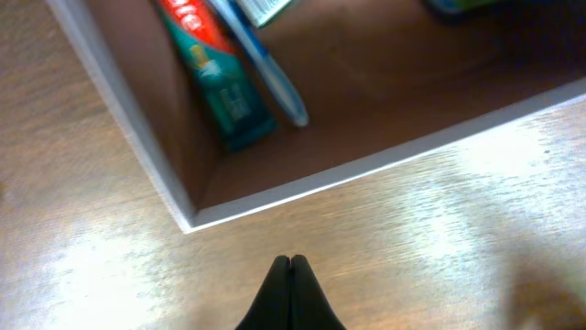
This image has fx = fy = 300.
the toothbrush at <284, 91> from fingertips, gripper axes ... 5mm to the left, 33mm up, 114mm forward
